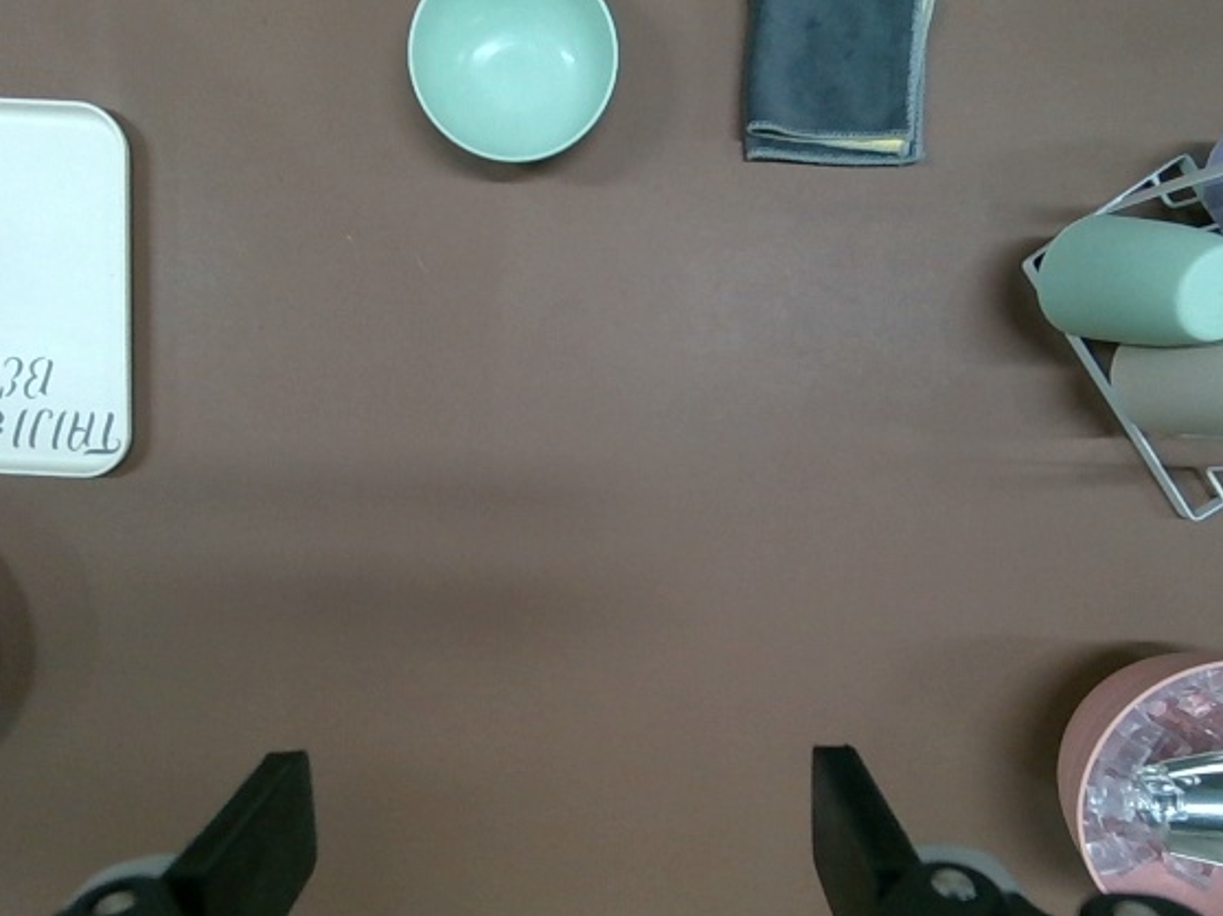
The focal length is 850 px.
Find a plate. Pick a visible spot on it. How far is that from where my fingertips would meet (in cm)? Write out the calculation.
Where the fingertips would meet: at (565, 761), depth ~ 16.4 cm
Plate: at (18, 176), depth ~ 59.9 cm
Ahead = object depth - fingertip depth = 59.9 - 16.4 = 43.5 cm
Right of the fingertips ~ -41.9 cm
Down from the fingertips ~ -25.7 cm
Total distance = sqrt(ahead**2 + right**2 + down**2) = sqrt(43.5**2 + (-41.9)**2 + (-25.7)**2) = 65.6 cm
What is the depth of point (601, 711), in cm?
62.9
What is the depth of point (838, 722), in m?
0.627
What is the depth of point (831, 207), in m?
0.593
